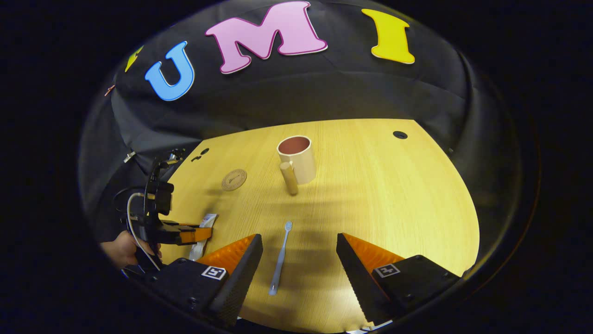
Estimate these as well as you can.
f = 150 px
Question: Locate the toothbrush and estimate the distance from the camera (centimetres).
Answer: (x=280, y=258), 22.5 centimeters

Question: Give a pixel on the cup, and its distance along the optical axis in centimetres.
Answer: (x=297, y=157), 29.6 centimeters

